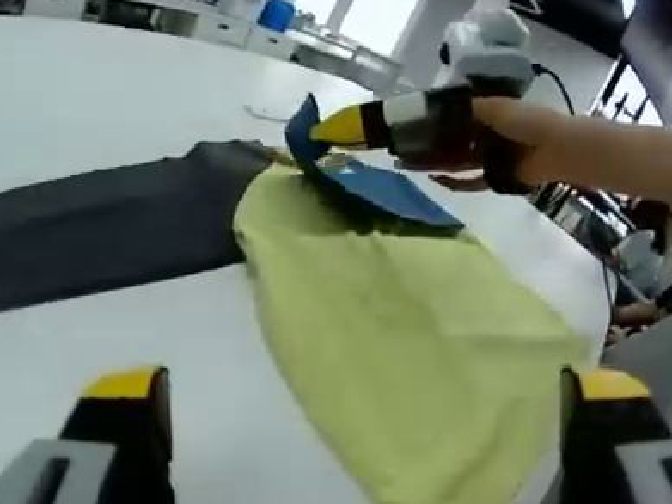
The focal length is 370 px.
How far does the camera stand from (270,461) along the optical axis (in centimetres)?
15.3

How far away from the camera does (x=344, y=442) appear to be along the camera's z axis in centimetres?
17.7

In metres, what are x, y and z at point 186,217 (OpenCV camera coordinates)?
(-0.119, -0.025, 0.269)

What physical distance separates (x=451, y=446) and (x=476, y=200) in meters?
0.572

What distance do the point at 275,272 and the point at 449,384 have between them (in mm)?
149

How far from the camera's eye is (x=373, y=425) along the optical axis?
0.192 metres

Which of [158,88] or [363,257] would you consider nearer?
[363,257]

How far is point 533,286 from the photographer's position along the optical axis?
1.492ft

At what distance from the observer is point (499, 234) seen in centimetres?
56.5

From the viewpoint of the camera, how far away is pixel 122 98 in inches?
15.36

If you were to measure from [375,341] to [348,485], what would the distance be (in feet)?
0.362

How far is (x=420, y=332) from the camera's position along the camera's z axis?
0.275m

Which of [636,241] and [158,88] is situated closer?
[158,88]

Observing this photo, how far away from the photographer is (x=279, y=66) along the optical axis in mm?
1000

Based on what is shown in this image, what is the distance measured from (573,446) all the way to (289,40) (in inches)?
111.10

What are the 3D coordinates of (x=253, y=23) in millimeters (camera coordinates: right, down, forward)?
(-623, -1610, 2168)

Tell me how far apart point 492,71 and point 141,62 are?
61.1 centimetres

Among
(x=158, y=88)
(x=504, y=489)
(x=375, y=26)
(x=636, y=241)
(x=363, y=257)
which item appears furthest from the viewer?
(x=375, y=26)

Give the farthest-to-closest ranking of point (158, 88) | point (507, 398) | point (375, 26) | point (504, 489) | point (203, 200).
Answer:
point (375, 26) → point (158, 88) → point (203, 200) → point (507, 398) → point (504, 489)

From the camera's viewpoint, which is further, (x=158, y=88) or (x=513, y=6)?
(x=513, y=6)

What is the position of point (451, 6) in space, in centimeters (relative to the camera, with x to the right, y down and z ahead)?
(144.7, -314.2, 369.9)

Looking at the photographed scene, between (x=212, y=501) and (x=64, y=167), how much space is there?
27.9 cm

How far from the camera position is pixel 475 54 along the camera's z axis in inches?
9.22
